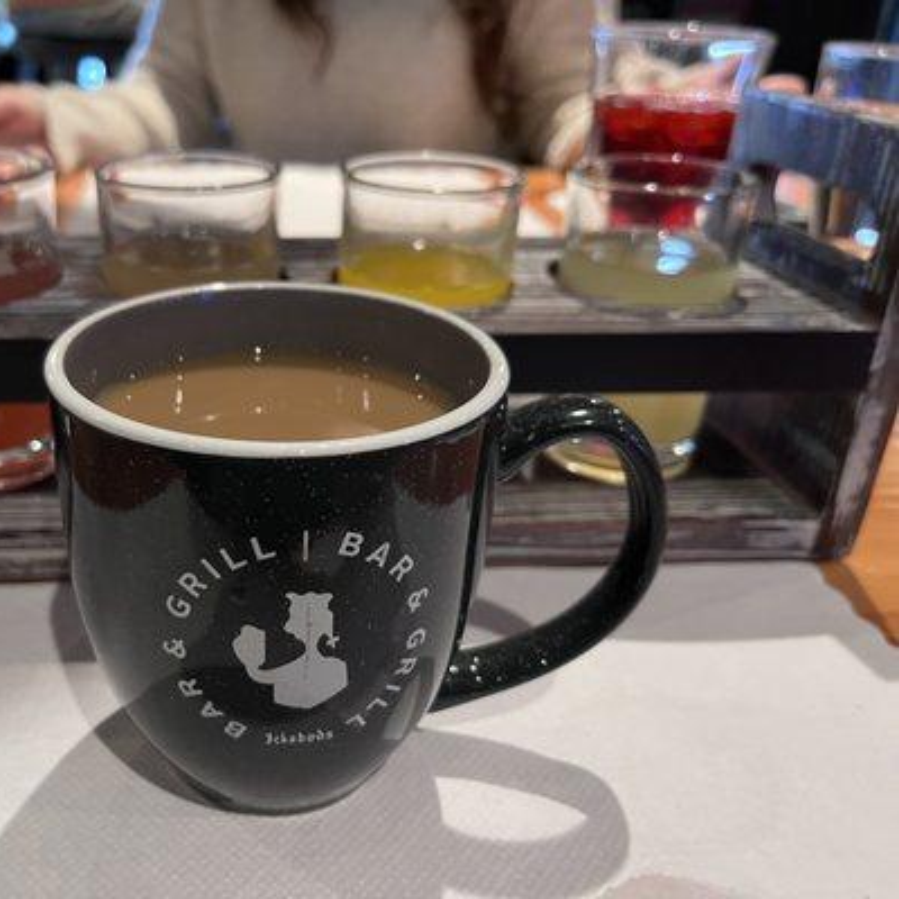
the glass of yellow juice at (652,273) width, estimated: 5.2 centimetres
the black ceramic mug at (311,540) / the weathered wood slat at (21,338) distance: 13.4 centimetres
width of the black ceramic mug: 11.0 centimetres
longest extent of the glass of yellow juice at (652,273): 9.6 centimetres
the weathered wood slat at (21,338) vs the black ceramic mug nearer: the black ceramic mug
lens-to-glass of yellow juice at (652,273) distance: 47.1 centimetres
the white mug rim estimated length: 9.5 centimetres
